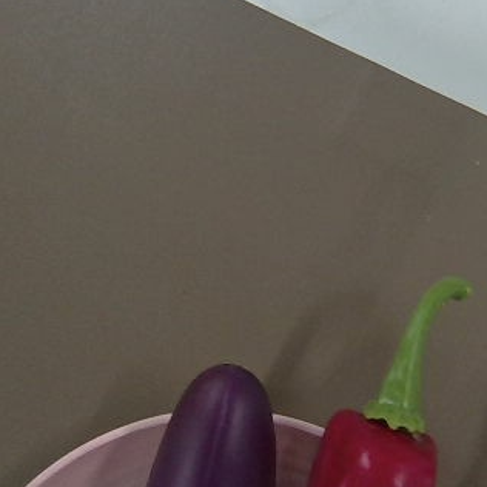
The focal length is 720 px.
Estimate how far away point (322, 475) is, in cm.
20.6
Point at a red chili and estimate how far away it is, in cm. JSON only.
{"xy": [373, 473], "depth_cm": 19.7}
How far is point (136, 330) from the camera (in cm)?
28.1
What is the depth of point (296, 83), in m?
0.291
